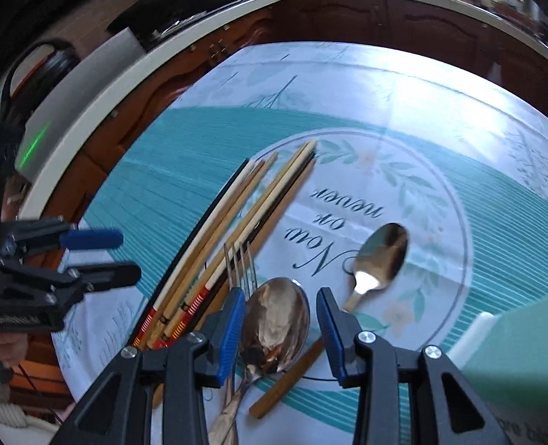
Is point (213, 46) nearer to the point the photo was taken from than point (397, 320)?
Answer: no
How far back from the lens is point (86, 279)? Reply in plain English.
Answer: Depth: 3.7 in.
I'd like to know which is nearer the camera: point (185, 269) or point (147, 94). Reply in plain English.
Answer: Point (185, 269) is the nearer one.
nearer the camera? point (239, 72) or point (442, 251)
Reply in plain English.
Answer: The nearer one is point (442, 251).
